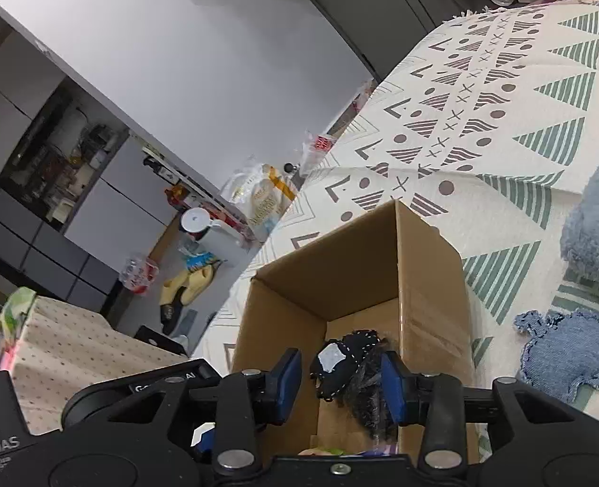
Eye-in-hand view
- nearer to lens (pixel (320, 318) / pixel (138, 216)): pixel (320, 318)
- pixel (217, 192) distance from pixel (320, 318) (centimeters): 122.4
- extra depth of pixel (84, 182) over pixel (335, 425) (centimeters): 192.8
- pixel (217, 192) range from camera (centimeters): 147.3
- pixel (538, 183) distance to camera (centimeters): 23.3
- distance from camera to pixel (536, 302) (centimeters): 20.3
